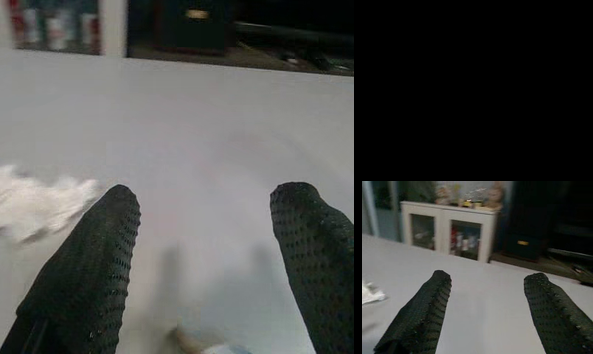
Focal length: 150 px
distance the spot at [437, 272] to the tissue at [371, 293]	31.3 centimetres.
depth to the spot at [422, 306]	6.3 centimetres.
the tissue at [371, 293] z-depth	32.2 centimetres.
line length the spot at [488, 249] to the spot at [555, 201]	49.0 centimetres.
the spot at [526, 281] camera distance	10.1 centimetres.
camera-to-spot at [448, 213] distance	102.2 centimetres.
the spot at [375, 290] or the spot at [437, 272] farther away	The spot at [375, 290].
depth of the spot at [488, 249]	102.4 centimetres.
